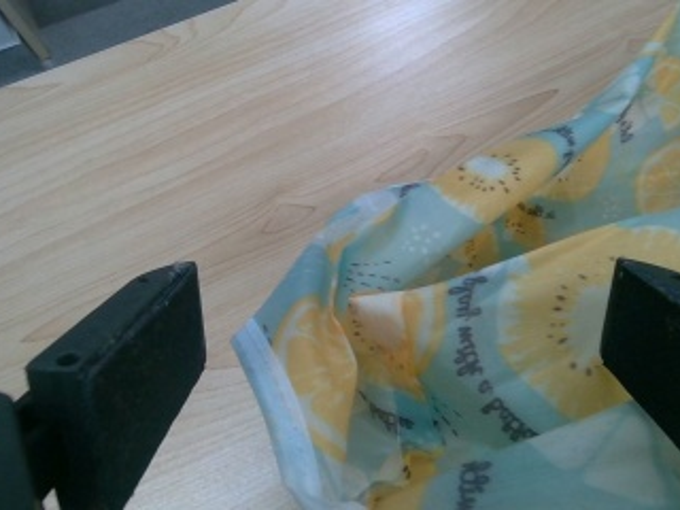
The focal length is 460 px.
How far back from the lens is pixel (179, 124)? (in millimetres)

284 mm

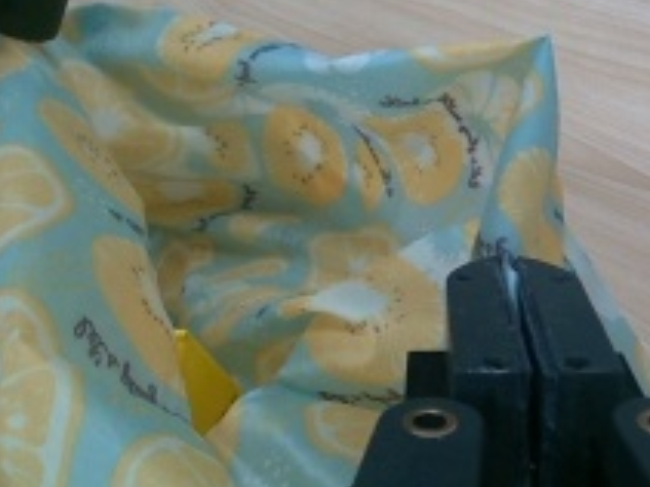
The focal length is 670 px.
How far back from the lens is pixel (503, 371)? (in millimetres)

77 mm

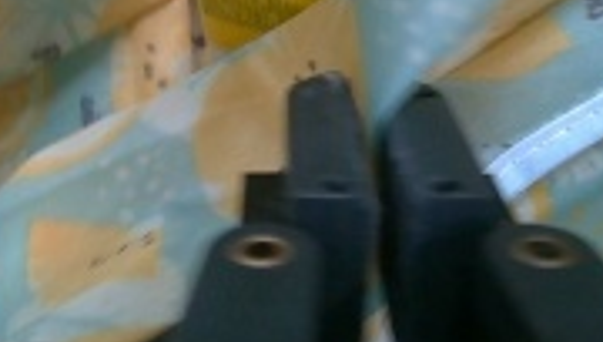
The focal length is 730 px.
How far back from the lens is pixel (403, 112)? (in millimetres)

95 mm

